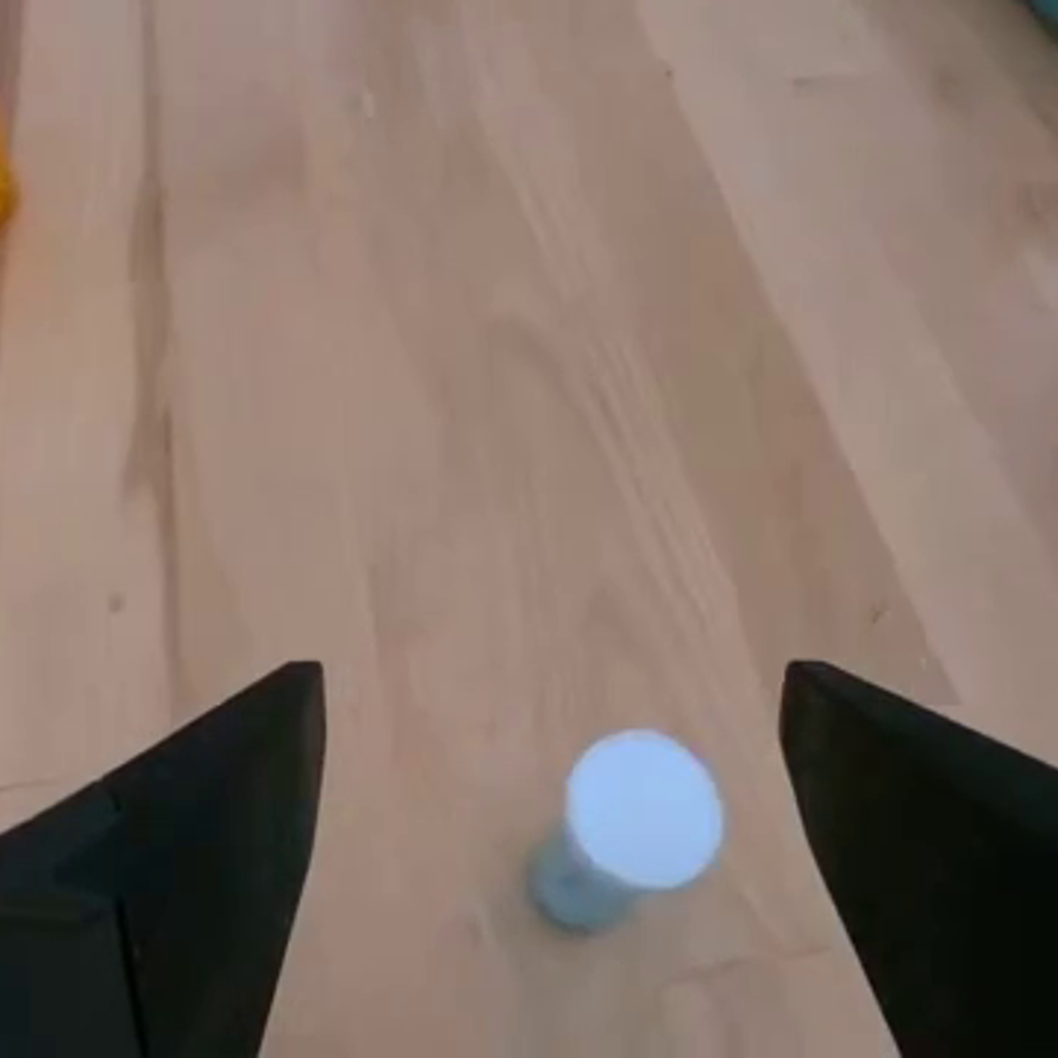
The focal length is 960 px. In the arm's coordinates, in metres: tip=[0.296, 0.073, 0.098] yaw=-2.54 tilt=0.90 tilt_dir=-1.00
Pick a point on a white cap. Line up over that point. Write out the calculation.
White cap: at (642, 789)
Going straight down, the gripper lands at: (489, 886)
Gap right in the picture: about 0.021 m
Gap up in the picture: about 0.005 m
Picture right, in the arm's axes = (cos(yaw), sin(yaw)) = (cos(-2.54), sin(-2.54)) = (-0.824, -0.566)
Picture up, in the arm's axes = (-sin(yaw), cos(yaw)) = (0.566, -0.824)
Move = gap right * picture right + gap up * picture up = 0.021 * (-0.824, -0.566) + 0.005 * (0.566, -0.824) = (-0.014, -0.016) m
Target = tip + move = (0.296, 0.073) + (-0.014, -0.016) = (0.282, 0.057) m
Distance to move = sqrt((-0.014)^2 + (-0.016)^2) = 0.021 m
Lined up already (within 0.02 m)? 0.021 >= 0.02, so no
